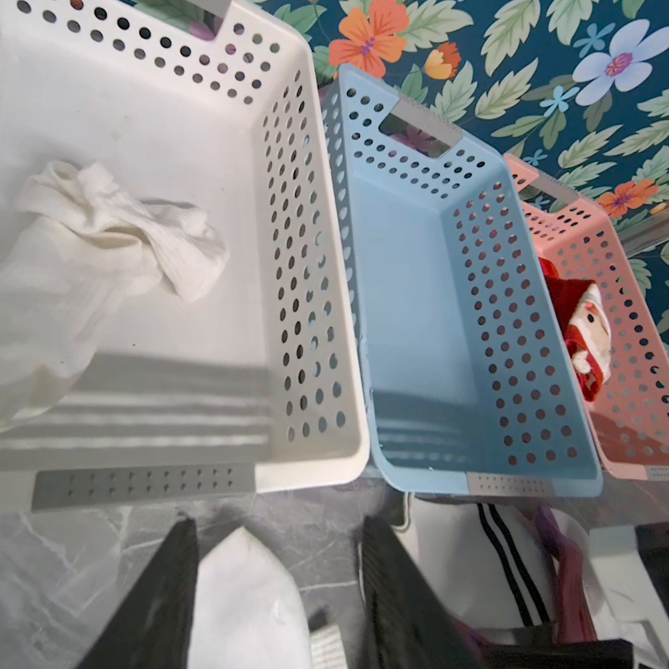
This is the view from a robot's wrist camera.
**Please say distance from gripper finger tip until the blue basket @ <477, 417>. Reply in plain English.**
The blue basket @ <477, 417> sits 13.2 in from the gripper's fingertips.

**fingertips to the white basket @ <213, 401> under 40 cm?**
yes

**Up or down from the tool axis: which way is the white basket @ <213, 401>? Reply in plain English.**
For pointing at the white basket @ <213, 401>, the required vertical shift in the end effector's frame is down.

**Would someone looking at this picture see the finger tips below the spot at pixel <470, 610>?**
No.

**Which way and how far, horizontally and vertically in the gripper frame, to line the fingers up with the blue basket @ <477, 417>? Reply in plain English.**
The in-plane displacement from the gripper axis to the blue basket @ <477, 417> amounts to 6.7 in to the right and 6.8 in down.

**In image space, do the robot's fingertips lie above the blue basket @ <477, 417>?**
No.

